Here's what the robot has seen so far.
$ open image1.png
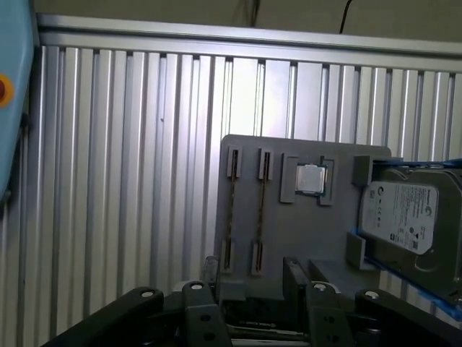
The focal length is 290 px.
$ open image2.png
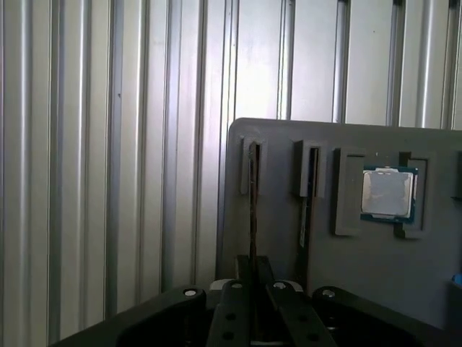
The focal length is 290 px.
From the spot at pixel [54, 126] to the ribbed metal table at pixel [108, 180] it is 2 in.
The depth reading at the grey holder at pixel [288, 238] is 8 in.
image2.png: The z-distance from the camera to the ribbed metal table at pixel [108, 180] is 8 in.
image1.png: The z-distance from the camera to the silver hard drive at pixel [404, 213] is 10 in.
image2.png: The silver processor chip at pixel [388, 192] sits 7 in from the camera.
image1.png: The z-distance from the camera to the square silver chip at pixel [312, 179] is 13 in.
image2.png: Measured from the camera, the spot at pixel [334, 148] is 8 in away.
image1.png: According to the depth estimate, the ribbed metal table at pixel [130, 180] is 14 in from the camera.
